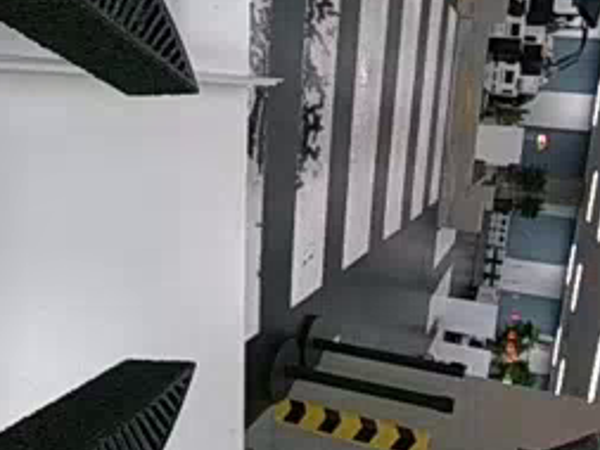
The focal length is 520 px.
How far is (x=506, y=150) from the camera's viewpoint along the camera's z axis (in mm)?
8314

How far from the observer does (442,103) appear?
18.696 ft

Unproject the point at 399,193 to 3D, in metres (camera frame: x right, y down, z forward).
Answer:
(0.880, -0.279, 4.431)

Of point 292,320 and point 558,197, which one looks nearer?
point 292,320

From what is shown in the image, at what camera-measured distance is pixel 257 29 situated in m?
2.028

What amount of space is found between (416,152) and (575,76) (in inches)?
396.20

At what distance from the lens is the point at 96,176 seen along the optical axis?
0.441m

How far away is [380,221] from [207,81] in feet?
11.795

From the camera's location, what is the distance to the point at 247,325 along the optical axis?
2298 mm

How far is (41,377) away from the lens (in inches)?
16.63

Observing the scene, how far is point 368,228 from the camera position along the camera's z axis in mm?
3741

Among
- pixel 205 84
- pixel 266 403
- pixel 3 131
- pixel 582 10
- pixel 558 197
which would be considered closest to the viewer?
pixel 3 131

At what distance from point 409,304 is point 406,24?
9.851 ft

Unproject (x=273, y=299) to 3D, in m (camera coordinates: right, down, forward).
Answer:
(-0.113, 0.358, 2.506)

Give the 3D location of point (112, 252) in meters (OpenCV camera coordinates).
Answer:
(-0.157, 0.024, 0.468)

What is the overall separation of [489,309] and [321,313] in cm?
497.3

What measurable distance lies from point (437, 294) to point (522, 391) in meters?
4.463

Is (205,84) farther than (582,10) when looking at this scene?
No

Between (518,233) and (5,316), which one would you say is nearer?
(5,316)

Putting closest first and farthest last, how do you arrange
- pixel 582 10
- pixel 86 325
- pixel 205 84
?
pixel 86 325, pixel 205 84, pixel 582 10

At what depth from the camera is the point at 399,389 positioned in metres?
2.383

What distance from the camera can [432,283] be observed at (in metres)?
6.961

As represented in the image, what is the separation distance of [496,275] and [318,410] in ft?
40.605
